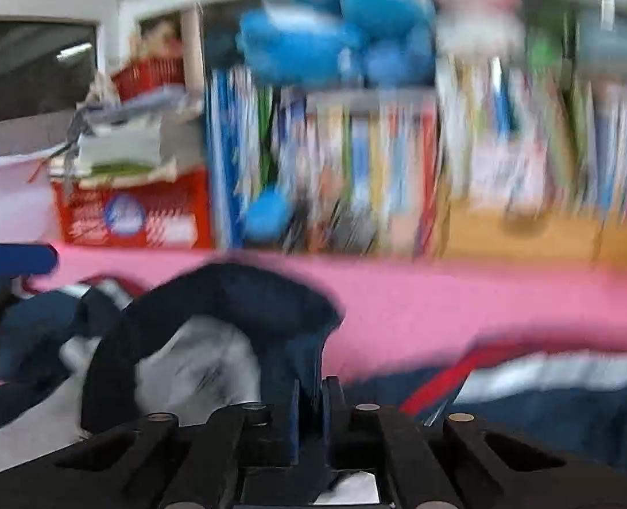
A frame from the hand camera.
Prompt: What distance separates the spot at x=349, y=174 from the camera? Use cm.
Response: 66.7 centimetres.

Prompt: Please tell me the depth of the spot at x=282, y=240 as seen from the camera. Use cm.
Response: 68.0 centimetres.

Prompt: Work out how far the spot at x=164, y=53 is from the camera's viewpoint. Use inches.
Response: 26.9 inches.

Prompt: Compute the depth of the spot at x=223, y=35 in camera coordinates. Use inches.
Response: 26.6 inches.

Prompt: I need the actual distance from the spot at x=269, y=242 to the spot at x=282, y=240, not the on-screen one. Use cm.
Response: 2.0 centimetres.

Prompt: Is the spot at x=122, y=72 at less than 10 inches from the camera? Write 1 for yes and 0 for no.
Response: 0

